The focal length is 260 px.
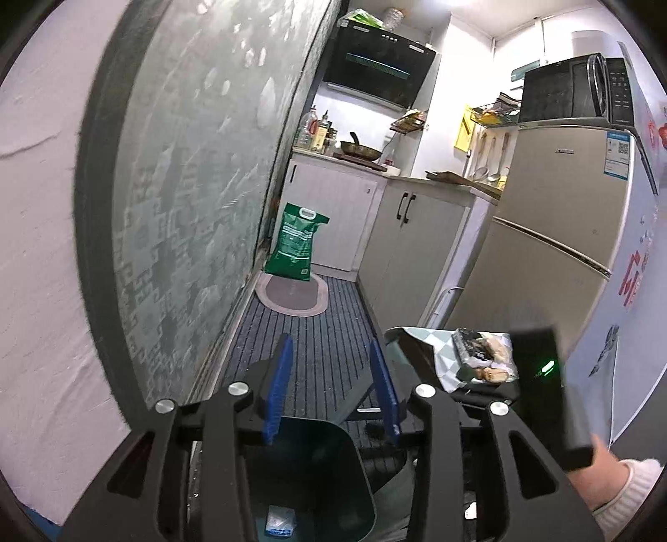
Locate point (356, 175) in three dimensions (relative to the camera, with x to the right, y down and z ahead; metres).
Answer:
(0.144, -0.596, 1.428)

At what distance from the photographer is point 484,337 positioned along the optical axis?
350 mm

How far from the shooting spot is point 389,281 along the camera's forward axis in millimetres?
1137

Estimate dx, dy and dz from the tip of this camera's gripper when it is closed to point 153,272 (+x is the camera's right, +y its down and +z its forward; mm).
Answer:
(-223, -39, 133)

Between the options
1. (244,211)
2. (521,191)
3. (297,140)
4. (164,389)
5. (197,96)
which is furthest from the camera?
(297,140)

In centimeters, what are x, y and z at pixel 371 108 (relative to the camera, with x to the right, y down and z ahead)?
(31.0, -130.4, 166.9)

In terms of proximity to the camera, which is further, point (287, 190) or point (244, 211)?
point (287, 190)

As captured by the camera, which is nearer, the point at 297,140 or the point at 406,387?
the point at 406,387

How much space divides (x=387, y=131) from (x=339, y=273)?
118.2cm

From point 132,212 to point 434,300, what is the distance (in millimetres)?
796

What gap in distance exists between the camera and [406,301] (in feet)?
3.08

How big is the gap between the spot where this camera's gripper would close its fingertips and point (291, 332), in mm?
945

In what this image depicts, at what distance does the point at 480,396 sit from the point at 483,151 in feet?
5.39

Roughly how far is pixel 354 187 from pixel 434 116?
28.51 inches

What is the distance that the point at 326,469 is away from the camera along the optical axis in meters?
0.39

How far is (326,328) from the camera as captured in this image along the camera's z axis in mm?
1136

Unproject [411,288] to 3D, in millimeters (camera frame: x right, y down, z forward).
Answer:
(296, 45, 922)

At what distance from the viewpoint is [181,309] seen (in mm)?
386

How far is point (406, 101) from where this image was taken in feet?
5.19

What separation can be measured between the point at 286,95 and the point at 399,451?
3.997ft

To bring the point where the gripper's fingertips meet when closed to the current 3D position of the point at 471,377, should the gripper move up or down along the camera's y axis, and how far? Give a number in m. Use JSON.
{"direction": "down", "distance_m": 0.104}

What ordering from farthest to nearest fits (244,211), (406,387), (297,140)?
(297,140) → (244,211) → (406,387)

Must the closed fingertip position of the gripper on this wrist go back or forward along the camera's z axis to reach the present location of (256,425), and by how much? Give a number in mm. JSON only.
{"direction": "back", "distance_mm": 65}

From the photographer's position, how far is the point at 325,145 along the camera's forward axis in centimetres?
145.1

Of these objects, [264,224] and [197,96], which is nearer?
[197,96]

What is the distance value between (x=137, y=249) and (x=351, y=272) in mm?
1507

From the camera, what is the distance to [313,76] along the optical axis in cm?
145.8
